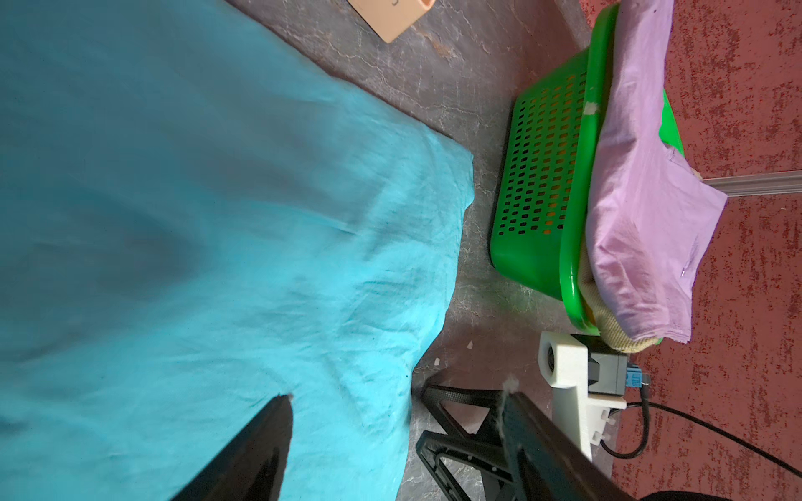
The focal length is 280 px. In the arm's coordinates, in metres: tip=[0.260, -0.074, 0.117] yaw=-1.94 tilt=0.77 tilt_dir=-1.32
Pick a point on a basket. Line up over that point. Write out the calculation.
Basket: at (542, 173)
Spot straight below the gripper: (310, 337)
Error right in the image ≈ 0.197 m
Error up in the image ≈ 0.104 m
Image right, in the arm's axes = (cos(yaw), sin(yaw)) = (cos(-1.94), sin(-1.94)) = (-0.361, -0.933)
Image up, in the arm's axes = (-sin(yaw), cos(yaw)) = (0.933, -0.361)
Move = error right × image right + error up × image up = 0.197 × (-0.361, -0.933) + 0.104 × (0.933, -0.361) = (0.026, -0.221) m
New position = tip + move = (0.260, -0.074) + (0.026, -0.221) = (0.286, -0.295) m
Distance to move = √(0.026² + (-0.221)²) = 0.223 m
Lined up before the move (within 0.02 m)? 0.223 ≥ 0.02, so no
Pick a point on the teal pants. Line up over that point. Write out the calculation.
Teal pants: at (217, 217)
Spot straight below the gripper: (310, 337)
Error right in the image ≈ -0.043 m
Error up in the image ≈ 0.063 m
Image right, in the arm's axes = (cos(yaw), sin(yaw)) = (cos(-1.94), sin(-1.94)) = (-0.361, -0.933)
Image up, in the arm's axes = (-sin(yaw), cos(yaw)) = (0.933, -0.361)
Move = error right × image right + error up × image up = -0.043 × (-0.361, -0.933) + 0.063 × (0.933, -0.361) = (0.074, 0.017) m
New position = tip + move = (0.260, -0.074) + (0.074, 0.017) = (0.334, -0.057) m
Distance to move = √(0.074² + 0.017²) = 0.076 m
Lined up before the move (within 0.02 m)? 0.076 ≥ 0.02, so no
